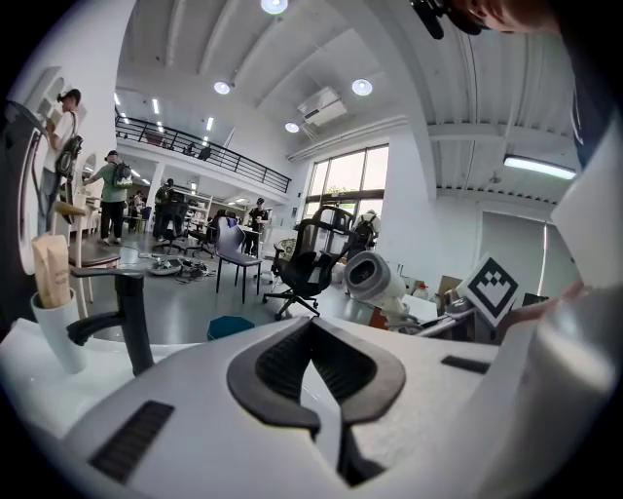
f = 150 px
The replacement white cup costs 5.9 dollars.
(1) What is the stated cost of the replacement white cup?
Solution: 5.9 dollars
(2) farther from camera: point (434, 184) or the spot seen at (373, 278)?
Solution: Point (434, 184)
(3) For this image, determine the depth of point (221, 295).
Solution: Around 1.4 m
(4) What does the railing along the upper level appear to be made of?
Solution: Metal
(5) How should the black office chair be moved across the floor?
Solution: It should be held by its backrest and rolled gently on its wheels.
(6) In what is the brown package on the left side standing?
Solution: In a white cup
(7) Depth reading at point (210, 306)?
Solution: Around 1.1 m
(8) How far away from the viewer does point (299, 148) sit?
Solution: Around 6.6 m
